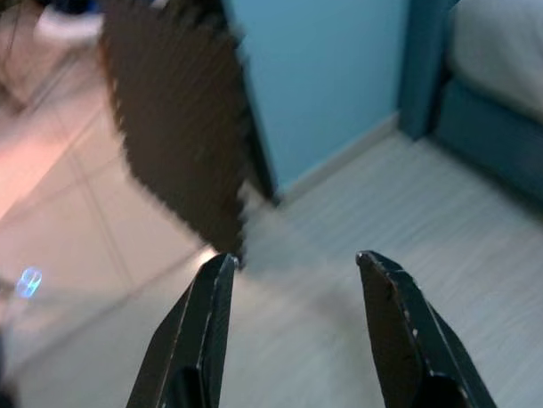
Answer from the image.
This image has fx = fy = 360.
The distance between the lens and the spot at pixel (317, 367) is 78.8 cm.
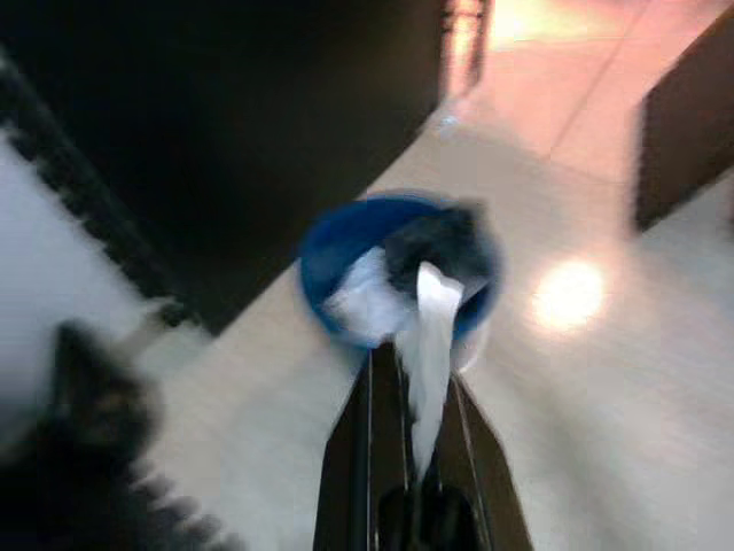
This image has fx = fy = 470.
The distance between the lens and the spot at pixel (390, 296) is 78.5 cm.
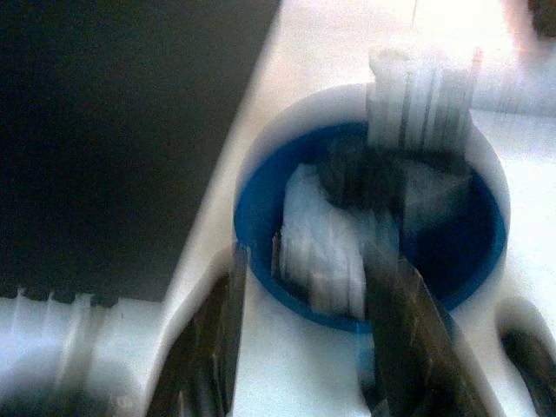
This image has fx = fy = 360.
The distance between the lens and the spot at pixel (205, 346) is 7.3 cm.
